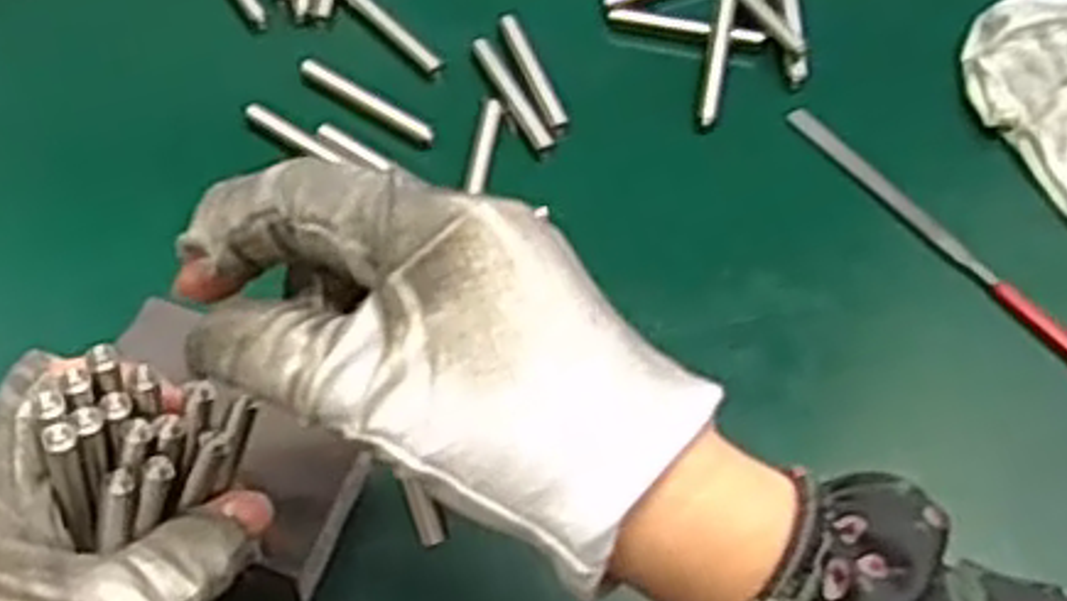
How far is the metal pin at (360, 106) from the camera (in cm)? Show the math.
Edges: (299, 66), (433, 142)
Real size ≈ 5.5 cm
Apparent size = √((433 − 299)² + (142 − 66)²) = 154 px
Focal length ≈ 1410 px
Distance from the camera = focal length × real size ÷ apparent size = 1410 × 5.5 ÷ 154 = 50.4 cm
